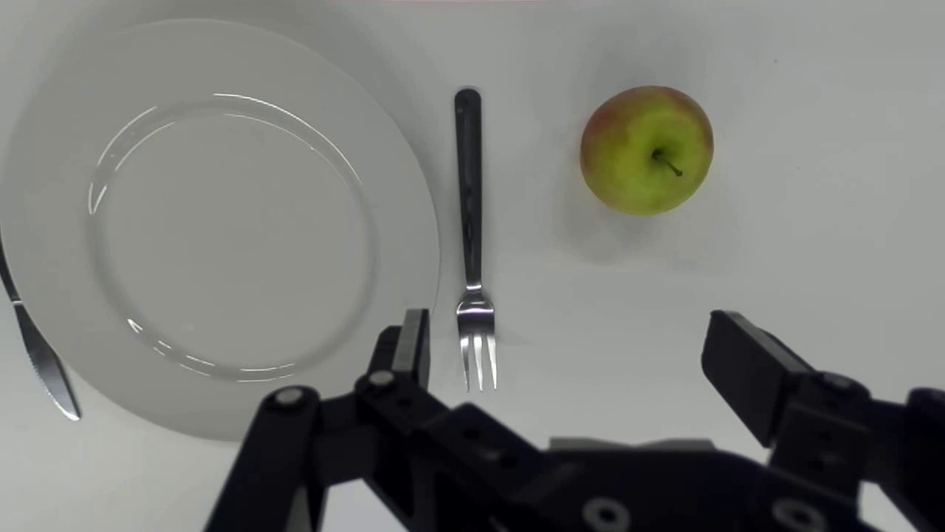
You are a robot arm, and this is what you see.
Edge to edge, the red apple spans 66 mm.
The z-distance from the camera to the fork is 319 mm.
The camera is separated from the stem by 255 mm.
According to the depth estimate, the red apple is 255 mm from the camera.
